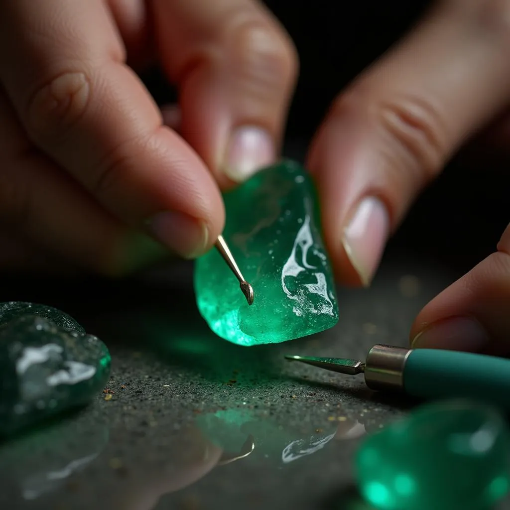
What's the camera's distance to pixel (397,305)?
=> 176 millimeters
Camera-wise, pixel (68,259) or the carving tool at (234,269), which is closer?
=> the carving tool at (234,269)
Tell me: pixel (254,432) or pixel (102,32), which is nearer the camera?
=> pixel (254,432)
